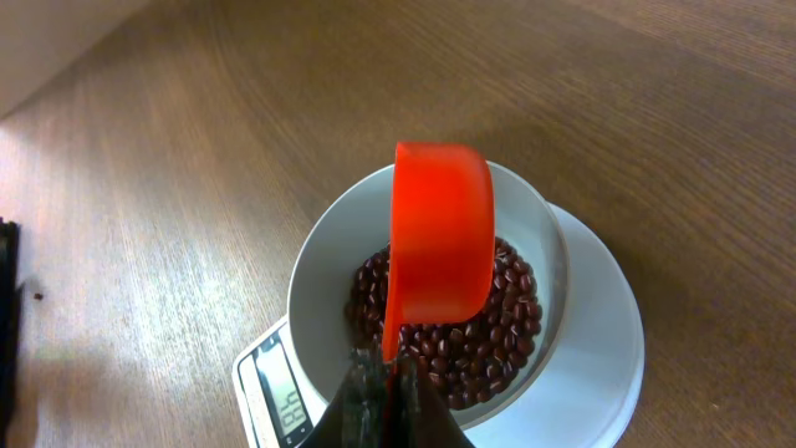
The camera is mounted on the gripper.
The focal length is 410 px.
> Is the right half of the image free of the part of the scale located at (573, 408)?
no
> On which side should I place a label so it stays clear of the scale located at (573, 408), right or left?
left
